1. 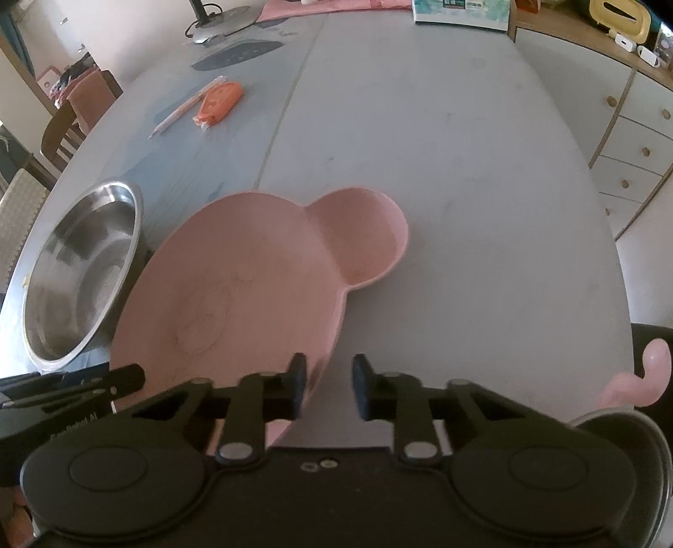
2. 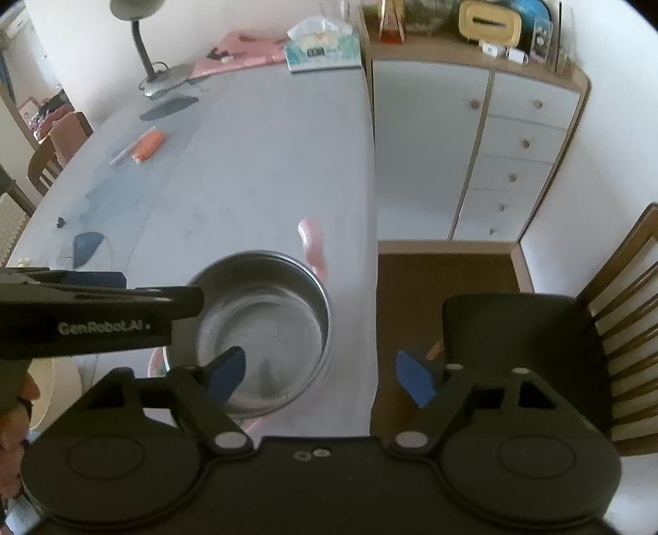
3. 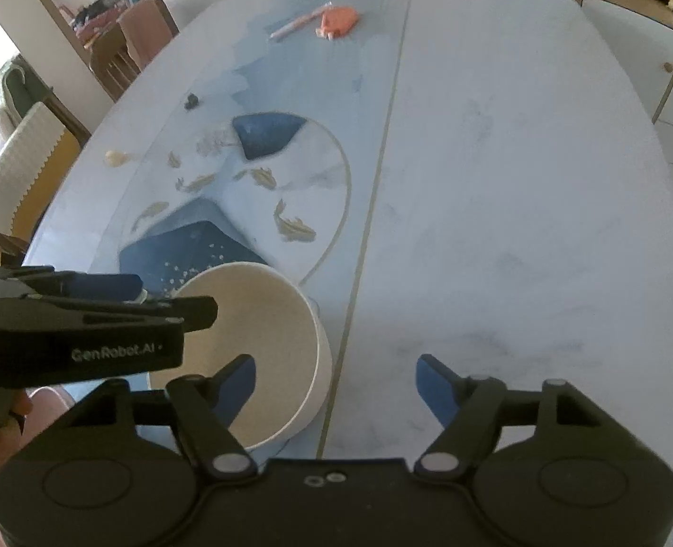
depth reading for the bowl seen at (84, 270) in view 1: 0.270m
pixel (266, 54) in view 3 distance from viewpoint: 0.423m
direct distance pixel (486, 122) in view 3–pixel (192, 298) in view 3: 0.292m
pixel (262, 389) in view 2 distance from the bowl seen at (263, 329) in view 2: 0.041m
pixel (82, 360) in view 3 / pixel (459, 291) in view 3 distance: 0.220m
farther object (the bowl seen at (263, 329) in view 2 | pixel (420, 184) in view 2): pixel (420, 184) in view 2
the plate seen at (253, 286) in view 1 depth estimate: 0.199m
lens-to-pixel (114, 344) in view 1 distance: 0.171m
